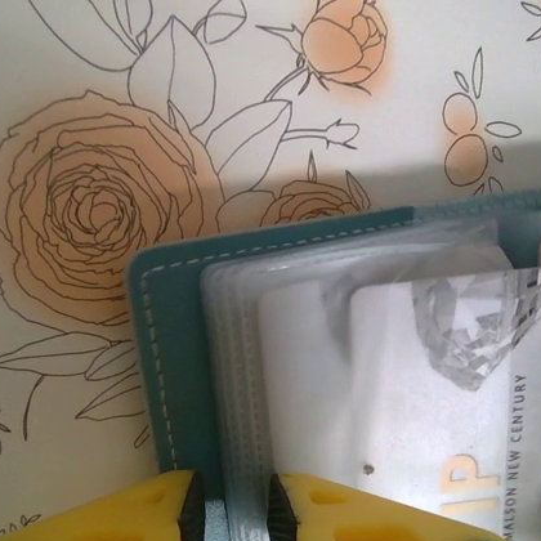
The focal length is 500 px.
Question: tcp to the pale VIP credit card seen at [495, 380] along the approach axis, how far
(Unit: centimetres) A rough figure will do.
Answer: About 1 cm.

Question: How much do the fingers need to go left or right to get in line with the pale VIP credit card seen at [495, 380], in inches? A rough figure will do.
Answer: About 2 in right.

